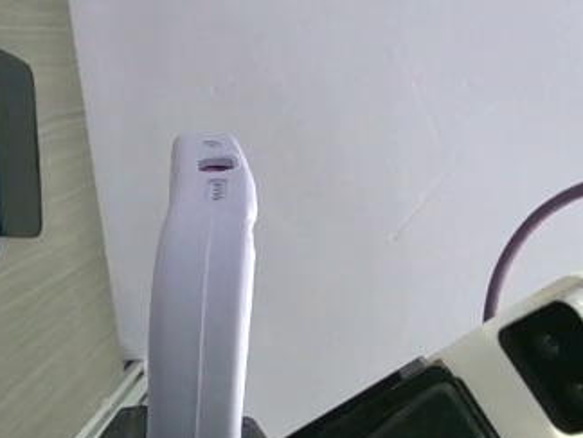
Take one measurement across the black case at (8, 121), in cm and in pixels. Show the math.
Real span ≈ 15.2 cm
Opposite edges: (4, 52), (17, 237)
Apparent span = √((17 − 4)² + (237 − 52)²) = 185 px
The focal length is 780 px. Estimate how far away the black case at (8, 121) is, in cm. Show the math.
Distance from the camera = focal length × real span ÷ apparent span = 780 × 15.2 ÷ 185 = 64.1 cm
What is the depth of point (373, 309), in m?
0.84
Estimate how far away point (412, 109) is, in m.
0.77
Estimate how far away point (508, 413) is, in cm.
25.1
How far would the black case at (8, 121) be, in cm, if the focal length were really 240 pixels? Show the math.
Distance from the camera = focal length × real span ÷ apparent span = 240 × 15.2 ÷ 185 = 19.7 cm
